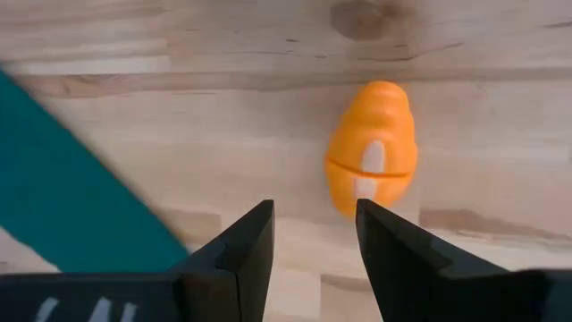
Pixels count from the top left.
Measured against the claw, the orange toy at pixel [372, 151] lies right.
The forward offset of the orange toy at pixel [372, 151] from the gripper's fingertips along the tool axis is 2.3 cm.
